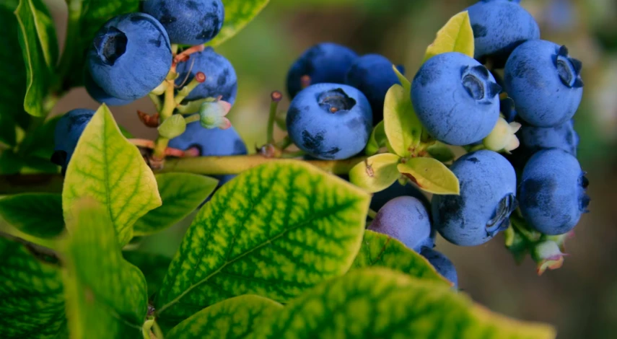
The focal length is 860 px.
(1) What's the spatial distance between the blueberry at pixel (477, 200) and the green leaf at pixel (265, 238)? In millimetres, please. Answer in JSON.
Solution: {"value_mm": 40}
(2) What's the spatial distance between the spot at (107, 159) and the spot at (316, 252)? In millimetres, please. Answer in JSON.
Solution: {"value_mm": 34}
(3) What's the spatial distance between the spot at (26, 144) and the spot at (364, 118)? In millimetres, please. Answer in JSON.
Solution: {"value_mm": 71}
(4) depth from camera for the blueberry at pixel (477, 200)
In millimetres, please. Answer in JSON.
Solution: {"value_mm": 146}
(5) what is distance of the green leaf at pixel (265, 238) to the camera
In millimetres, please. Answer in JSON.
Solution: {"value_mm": 128}
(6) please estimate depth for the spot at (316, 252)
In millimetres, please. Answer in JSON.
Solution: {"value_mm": 124}
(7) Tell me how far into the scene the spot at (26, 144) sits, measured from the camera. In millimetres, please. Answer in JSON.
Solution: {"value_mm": 175}
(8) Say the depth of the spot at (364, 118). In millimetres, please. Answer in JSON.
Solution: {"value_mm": 153}
